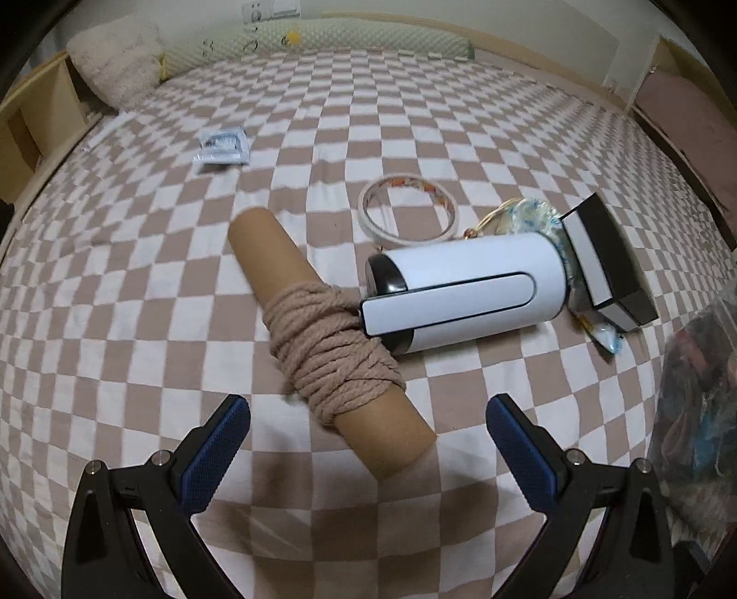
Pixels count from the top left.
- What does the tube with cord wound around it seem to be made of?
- Brown cardboard
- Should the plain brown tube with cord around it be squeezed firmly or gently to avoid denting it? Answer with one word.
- Gently
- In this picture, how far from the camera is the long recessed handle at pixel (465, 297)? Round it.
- 14 centimetres
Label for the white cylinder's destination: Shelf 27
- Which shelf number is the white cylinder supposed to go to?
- Shelf 27
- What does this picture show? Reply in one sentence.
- A gripper is positioned over a checkered cloth holding a brown tube wrapped in cord, a white cylindrical object, a roll of tape, a black and white box and some small packets.
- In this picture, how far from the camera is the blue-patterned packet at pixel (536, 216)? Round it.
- 21 centimetres
